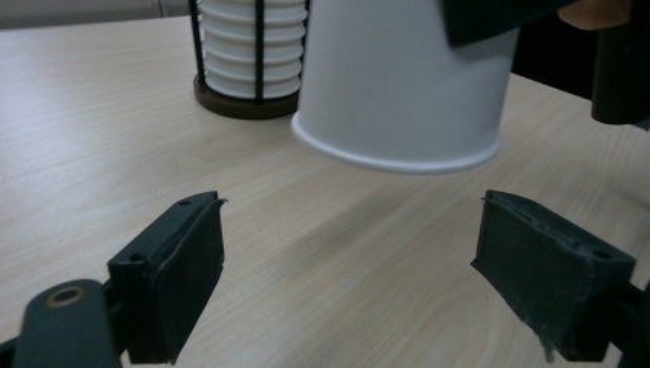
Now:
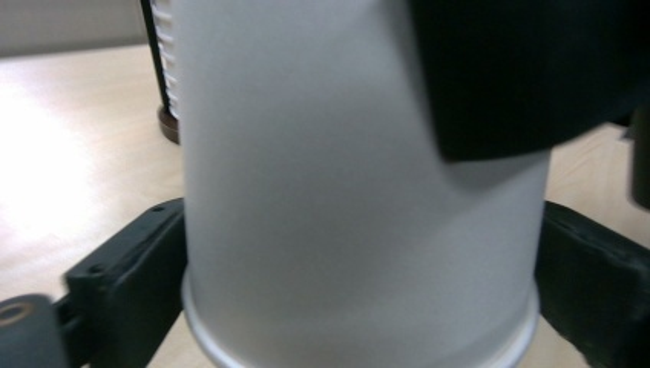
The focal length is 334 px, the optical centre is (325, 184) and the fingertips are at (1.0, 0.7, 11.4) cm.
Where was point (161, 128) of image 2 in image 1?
[197, 97]
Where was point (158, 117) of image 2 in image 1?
[194, 86]
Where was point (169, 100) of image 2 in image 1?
[204, 71]
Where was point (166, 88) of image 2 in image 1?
[202, 59]
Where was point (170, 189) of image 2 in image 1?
[213, 152]
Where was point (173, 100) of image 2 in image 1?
[211, 70]
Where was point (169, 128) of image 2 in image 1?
[204, 96]
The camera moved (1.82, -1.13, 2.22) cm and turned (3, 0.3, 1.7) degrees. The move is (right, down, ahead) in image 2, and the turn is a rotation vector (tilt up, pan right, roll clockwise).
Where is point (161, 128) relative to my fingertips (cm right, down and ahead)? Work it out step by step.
Match in image 1: (197, 97)
Lens distortion: small
With the camera's turn undone = (197, 97) rotated by (-3, -0.3, -1.7) degrees = (194, 119)
Shift in x = 194 - 161 = 33 px
Pixels from centre = 194 - 325 = -131 px
Depth = (focal length * move right - pixels from centre * move ahead) / shift = (334 * 1.82 - (-131) * 2.22) / 33 = (607.88 - (-290.82)) / 33 = 898.7 / 33 = 27.2 cm
Right of the camera = (x - centre x) * depth / focal length = (161 - 325) * 27.2 / 334 = -13.4 cm
Down from the camera = (y - centre y) * depth / focal length = (128 - 184) * 27.2 / 334 = -4.6 cm
From the fingertips = (right, down, depth) - fingertips = (-13.4, -4.6, 27.2) - (1.0, 0.7, 11.4) = (-14.4, -5.3, 15.8) cm
Would closing now pinch that exact spot? no
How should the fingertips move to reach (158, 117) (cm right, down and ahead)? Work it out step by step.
Match in image 1: (194, 86)
Lens distortion: small
With the camera's turn undone = (194, 86) rotated by (-3, -0.3, -1.7) degrees = (191, 108)
Shift in x = 191 - 158 = 33 px
Pixels from centre = 191 - 325 = -134 px
Depth = (focal length * move right - pixels from centre * move ahead) / shift = (334 * 1.82 - (-134) * 2.22) / 33 = (607.88 - (-297.48)) / 33 = 905.36 / 33 = 27.4 cm
Right of the camera = (x - centre x) * depth / focal length = (158 - 325) * 27.4 / 334 = -13.7 cm
Down from the camera = (y - centre y) * depth / focal length = (117 - 184) * 27.4 / 334 = -5.5 cm
From the fingertips = (right, down, depth) - fingertips = (-13.7, -5.5, 27.4) - (1.0, 0.7, 11.4) = (-14.7, -6.2, 16.0) cm
Would closing now pinch that exact spot? no
